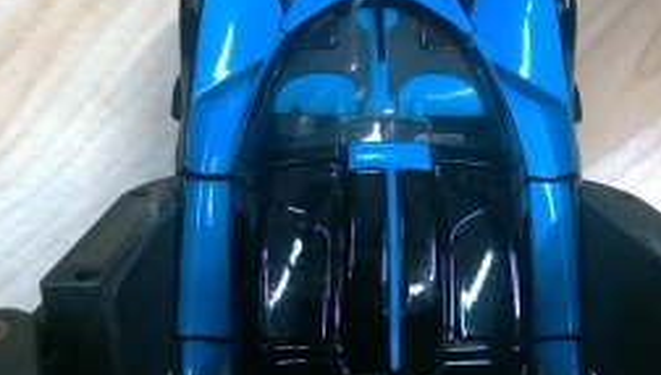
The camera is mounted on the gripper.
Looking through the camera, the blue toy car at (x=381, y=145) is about 78 millimetres away.
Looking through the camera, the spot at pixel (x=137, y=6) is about 141 millimetres away.
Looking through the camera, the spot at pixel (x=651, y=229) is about 77 millimetres away.
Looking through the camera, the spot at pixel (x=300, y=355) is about 77 millimetres away.
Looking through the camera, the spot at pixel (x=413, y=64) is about 82 millimetres away.
